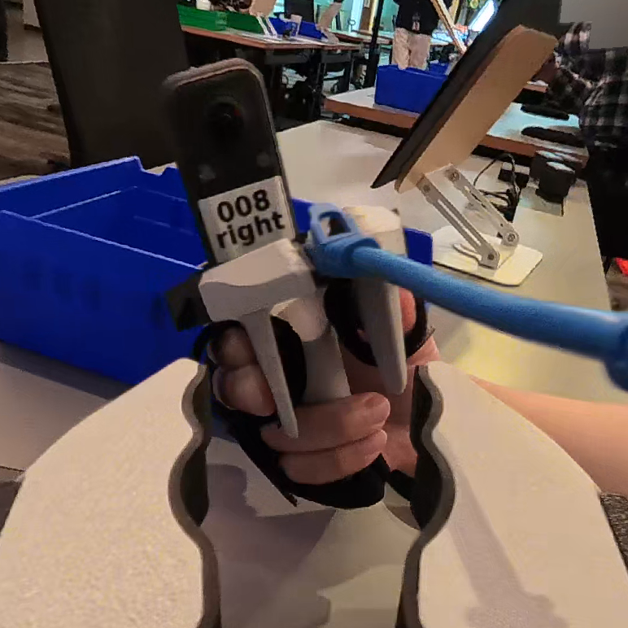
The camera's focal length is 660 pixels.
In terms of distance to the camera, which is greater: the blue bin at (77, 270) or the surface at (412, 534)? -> The blue bin at (77, 270) is deeper.
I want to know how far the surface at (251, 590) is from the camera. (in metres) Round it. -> The camera is 0.30 m from the surface at (251, 590).
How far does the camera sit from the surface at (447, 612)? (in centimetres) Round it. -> The surface at (447, 612) sits about 7 cm away.
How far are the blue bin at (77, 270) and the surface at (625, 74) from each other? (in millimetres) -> The distance is about 2019 mm.
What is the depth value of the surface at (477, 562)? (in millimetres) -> The depth is 77 mm.
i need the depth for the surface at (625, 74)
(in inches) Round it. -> The depth is 80 in.
